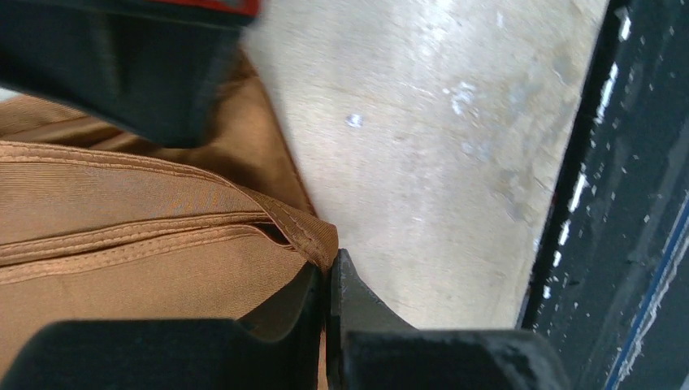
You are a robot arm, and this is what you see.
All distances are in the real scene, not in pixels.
Query: how far point column 53, row 155 from point column 659, row 267
Tell me briefly.
Result: Around 286 mm.
Query: is the camera less than 95 mm away from point column 87, row 314
Result: No.
Query: how far away is point column 453, row 311 from point column 87, row 314
Answer in a sentence.
Result: I get 178 mm.
Query: Tell me how far into the scene point column 53, row 155 sits, measured from the camera. Answer in a sentence.
Result: It's about 129 mm away.
Query: Give the depth of point column 659, row 267 relative to the camera. Tell me briefly.
Result: Depth: 184 mm.
